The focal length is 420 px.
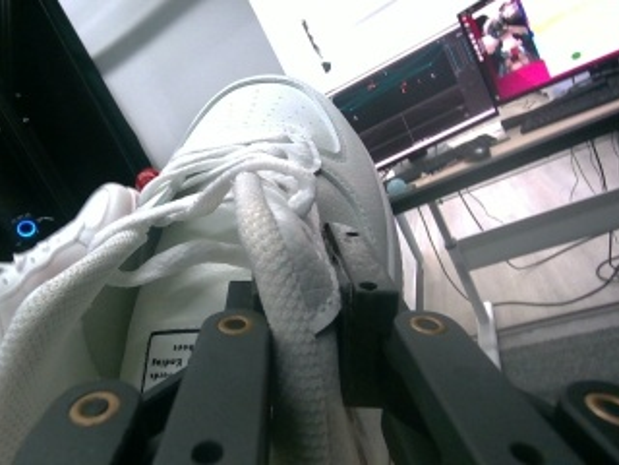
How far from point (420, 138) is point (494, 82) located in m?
0.307

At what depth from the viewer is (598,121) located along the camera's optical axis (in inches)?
36.03

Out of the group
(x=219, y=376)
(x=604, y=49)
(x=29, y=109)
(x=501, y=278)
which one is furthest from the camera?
(x=501, y=278)

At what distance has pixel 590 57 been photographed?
1380 mm

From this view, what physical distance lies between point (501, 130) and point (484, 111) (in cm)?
15.3

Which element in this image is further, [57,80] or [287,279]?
[57,80]

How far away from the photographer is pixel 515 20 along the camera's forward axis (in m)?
1.432

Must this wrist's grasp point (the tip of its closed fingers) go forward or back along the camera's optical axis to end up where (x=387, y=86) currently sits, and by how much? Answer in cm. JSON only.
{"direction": "forward", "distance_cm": 146.0}

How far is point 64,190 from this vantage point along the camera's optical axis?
148.5 cm

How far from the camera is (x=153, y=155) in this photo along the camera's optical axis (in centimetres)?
175.3

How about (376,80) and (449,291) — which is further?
(449,291)

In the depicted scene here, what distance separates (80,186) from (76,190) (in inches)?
0.90

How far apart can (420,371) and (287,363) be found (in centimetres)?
2.4

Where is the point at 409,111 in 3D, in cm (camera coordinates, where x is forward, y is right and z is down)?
(159.7, 36.4, -44.8)

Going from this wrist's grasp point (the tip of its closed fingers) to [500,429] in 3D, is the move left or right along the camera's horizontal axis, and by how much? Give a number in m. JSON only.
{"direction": "right", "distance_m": 0.026}

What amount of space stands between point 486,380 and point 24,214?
1.679 m

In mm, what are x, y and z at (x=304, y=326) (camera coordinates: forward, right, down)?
(80, -1, 18)

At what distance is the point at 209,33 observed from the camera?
5.221ft

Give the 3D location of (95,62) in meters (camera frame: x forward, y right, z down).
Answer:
(1.671, -0.893, -0.708)

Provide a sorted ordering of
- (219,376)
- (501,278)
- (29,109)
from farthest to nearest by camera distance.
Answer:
(501,278)
(29,109)
(219,376)

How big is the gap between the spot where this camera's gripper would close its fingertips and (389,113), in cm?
158.3

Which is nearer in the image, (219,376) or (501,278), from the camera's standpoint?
(219,376)

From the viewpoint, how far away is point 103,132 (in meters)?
1.545

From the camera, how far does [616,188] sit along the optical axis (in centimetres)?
154.0

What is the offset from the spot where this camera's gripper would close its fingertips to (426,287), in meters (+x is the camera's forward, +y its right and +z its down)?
(2.202, 0.620, 0.288)

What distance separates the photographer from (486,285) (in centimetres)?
206.5

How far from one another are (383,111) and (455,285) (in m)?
1.004
